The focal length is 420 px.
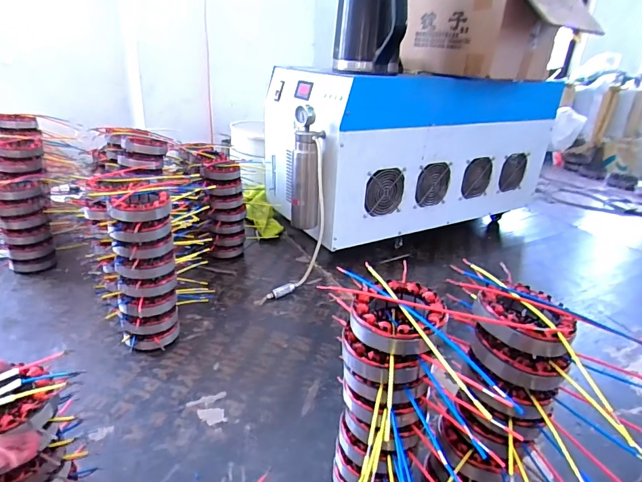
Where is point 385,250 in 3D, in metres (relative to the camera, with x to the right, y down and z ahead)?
(0.166, 0.025, 1.076)

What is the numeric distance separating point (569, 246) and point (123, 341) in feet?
3.945

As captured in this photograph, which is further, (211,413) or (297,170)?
(297,170)

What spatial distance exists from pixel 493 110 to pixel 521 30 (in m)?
0.183

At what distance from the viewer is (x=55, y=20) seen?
1.766m

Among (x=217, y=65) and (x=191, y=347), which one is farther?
(x=217, y=65)

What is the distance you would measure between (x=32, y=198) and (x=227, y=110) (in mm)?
987

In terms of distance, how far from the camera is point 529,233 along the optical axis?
1278 mm

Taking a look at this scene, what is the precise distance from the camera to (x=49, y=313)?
0.744 metres

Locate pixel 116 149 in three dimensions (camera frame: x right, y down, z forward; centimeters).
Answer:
(-41.2, -18.5, 84.2)

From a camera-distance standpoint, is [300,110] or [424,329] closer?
[424,329]

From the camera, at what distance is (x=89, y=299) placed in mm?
806

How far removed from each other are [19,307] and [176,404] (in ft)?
1.285

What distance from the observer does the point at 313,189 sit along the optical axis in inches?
35.97

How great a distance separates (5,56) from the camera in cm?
166.6

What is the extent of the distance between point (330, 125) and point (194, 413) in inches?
23.49

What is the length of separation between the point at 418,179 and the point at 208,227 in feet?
1.666

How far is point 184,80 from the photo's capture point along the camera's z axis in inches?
57.71

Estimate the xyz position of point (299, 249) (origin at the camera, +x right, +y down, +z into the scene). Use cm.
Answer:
(-5.3, 2.1, 104.0)

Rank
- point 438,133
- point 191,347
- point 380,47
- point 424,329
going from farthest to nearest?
point 438,133 > point 380,47 > point 191,347 > point 424,329

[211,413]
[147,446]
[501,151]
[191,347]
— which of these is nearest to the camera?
[147,446]

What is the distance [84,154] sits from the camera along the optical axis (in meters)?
0.994

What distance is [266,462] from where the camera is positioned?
0.510m
